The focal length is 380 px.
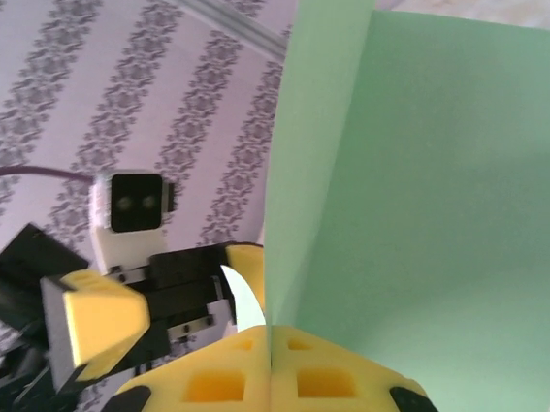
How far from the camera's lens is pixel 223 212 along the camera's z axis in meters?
0.777

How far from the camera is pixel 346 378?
0.070 metres

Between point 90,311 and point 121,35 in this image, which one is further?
point 121,35

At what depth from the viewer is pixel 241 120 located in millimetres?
788

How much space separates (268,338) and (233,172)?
0.715m

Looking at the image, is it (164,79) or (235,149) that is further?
(235,149)

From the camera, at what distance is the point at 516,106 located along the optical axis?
0.624 ft

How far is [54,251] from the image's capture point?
0.917 feet

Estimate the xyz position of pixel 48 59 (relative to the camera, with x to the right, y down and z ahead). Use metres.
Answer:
(-0.395, -0.255, 0.650)

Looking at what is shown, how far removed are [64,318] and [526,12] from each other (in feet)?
1.446

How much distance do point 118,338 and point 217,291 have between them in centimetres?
12.3

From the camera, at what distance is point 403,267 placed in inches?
7.13

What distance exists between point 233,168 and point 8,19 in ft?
1.511

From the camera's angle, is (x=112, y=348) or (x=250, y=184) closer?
(x=112, y=348)

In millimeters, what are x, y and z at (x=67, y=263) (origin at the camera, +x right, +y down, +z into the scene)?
(-154, 42, 280)

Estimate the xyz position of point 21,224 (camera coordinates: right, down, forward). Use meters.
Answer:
(-0.435, 0.032, 0.645)

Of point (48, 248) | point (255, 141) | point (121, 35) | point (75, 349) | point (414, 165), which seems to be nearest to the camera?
point (75, 349)

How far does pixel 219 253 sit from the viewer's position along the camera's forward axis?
279mm

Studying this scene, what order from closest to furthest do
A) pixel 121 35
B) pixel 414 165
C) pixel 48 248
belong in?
1. pixel 414 165
2. pixel 48 248
3. pixel 121 35

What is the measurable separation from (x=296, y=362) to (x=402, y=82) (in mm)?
156

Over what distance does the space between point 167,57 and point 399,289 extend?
68.9cm

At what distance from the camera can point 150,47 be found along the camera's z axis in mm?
715

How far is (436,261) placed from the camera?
18.3cm
